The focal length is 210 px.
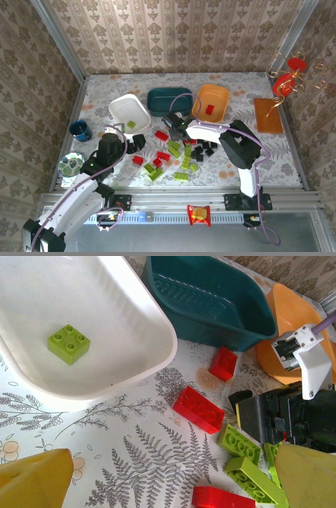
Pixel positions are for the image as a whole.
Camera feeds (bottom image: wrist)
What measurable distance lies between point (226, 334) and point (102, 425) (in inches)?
8.63

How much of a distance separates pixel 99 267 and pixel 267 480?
1.187 ft

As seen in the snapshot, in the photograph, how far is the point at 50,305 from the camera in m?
0.252

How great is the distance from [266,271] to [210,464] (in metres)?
0.631

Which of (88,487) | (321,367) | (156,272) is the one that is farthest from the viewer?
(156,272)

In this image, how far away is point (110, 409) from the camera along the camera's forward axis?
0.764 ft

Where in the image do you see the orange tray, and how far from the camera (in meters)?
(283, 314), 0.520 meters

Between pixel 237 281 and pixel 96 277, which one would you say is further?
pixel 237 281

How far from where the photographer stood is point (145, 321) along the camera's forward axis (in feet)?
0.867

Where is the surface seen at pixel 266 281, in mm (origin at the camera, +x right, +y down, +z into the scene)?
(292, -305, 613)

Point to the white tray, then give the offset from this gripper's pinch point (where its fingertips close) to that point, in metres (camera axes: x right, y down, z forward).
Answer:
(158,334), offset (-0.016, -0.093, 0.160)

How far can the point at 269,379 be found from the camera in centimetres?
39.7

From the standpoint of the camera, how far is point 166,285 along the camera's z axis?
0.373m

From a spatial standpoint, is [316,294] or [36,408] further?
[316,294]

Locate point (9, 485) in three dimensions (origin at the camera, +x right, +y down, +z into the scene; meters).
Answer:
(-0.050, 0.032, 0.063)

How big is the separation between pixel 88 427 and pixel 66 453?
0.130m

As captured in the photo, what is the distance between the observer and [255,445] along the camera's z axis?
289mm

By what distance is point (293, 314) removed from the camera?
0.516m

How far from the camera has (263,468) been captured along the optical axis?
29.4cm

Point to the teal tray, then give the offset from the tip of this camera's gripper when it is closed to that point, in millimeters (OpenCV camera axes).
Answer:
[210,303], offset (80, -194, 320)
